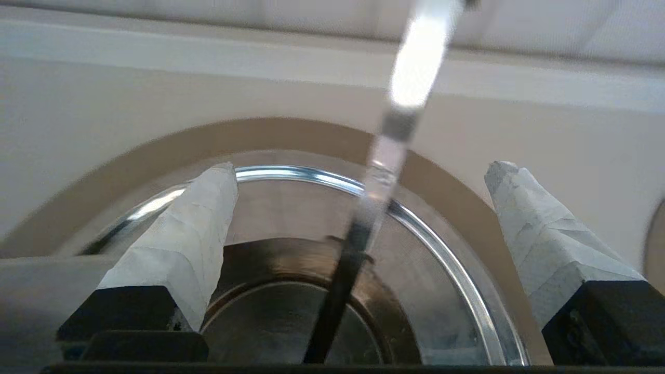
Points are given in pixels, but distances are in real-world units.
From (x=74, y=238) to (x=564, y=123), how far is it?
0.316m

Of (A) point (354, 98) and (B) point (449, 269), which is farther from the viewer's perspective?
(A) point (354, 98)

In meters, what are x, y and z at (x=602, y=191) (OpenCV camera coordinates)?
(0.174, 0.000, 0.215)

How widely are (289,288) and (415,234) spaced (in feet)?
0.247

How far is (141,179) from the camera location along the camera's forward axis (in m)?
0.191

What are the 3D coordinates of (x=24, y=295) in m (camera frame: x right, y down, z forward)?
(-0.130, 0.044, 0.140)

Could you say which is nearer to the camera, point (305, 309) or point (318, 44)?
point (305, 309)

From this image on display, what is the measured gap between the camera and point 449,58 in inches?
9.22

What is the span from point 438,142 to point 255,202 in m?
0.124

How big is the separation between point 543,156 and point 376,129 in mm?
114

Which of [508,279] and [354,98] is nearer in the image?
[508,279]

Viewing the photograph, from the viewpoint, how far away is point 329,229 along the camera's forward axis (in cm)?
18.9

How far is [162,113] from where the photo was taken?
0.712 ft

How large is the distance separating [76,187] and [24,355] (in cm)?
8.8

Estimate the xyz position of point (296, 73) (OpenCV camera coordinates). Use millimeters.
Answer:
(-25, -82, 235)

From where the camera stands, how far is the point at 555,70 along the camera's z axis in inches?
9.29

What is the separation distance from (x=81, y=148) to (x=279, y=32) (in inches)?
5.65

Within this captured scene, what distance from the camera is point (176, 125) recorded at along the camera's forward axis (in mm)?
214

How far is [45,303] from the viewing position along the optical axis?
0.463 feet

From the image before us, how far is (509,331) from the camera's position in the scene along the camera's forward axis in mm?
167

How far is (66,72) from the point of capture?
225mm
